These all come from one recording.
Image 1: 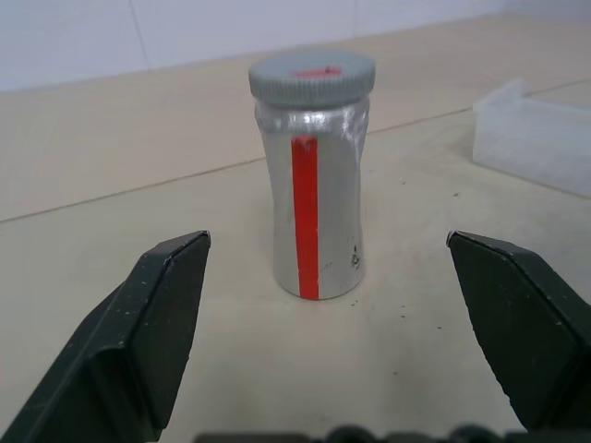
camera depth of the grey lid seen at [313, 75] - 0.130 m
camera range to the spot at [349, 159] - 0.150 m
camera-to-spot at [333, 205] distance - 0.160 m
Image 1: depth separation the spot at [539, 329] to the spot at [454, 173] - 0.216 m
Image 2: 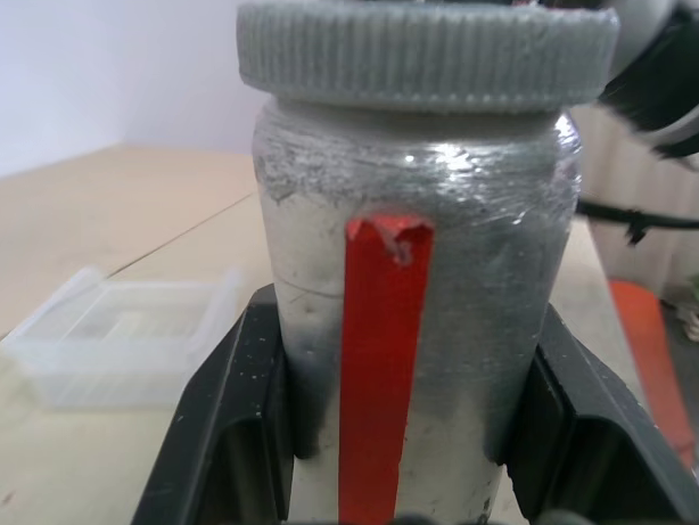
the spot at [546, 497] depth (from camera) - 0.066 m
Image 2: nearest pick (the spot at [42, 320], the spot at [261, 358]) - The spot at [261, 358]
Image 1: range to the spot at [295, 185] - 0.154 m
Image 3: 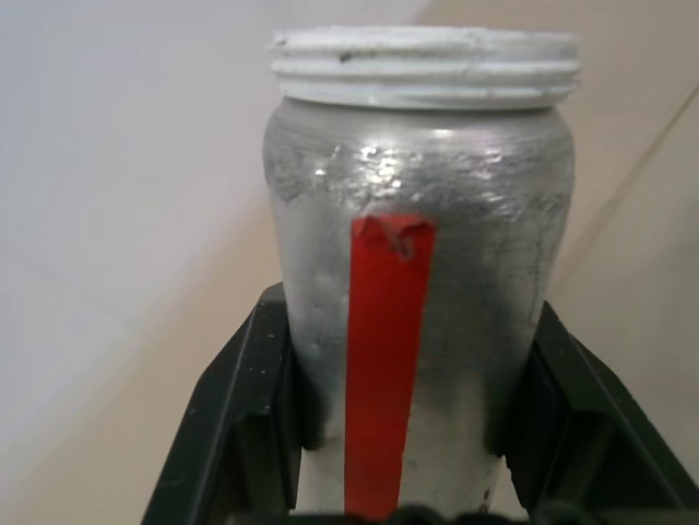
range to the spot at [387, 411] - 0.063 m
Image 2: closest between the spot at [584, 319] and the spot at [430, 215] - The spot at [430, 215]
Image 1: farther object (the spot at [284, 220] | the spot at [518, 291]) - The spot at [284, 220]
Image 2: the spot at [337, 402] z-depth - 0.065 m
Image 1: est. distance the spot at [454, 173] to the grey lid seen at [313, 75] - 0.193 m
